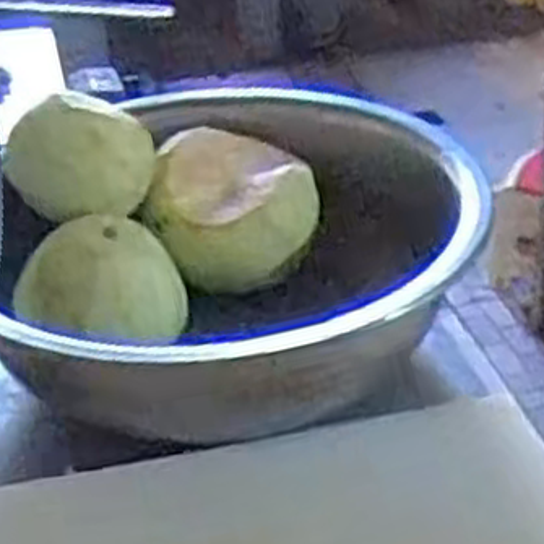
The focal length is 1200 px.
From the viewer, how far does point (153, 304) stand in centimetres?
80.6

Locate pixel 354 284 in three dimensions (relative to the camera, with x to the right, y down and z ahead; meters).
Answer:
(0.065, 0.010, 0.948)

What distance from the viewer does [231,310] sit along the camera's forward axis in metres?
0.915

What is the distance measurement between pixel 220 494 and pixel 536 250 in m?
1.477

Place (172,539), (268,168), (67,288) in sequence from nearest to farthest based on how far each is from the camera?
(172,539), (67,288), (268,168)

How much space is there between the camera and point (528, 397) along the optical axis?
6.699ft

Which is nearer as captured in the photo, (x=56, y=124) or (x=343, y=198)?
(x=56, y=124)

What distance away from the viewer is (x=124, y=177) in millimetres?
861

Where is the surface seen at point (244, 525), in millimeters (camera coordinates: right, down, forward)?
(-16, 147, 708)

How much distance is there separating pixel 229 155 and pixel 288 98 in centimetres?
7.7

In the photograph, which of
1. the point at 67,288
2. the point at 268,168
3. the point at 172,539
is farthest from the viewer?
the point at 268,168

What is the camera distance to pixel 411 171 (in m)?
0.932

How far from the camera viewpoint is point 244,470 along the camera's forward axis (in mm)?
737

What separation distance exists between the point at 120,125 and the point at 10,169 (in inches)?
3.38

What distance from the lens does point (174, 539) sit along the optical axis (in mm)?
699

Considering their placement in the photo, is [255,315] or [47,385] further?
[255,315]

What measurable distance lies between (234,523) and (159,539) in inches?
1.75

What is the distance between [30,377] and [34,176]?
14.5cm

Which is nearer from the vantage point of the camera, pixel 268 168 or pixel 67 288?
pixel 67 288

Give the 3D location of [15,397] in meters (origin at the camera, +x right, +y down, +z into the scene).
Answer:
(-0.173, 0.084, 0.812)

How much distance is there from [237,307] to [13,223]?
17.9 centimetres

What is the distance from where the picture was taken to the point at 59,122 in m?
0.828

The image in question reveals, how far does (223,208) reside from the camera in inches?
35.04
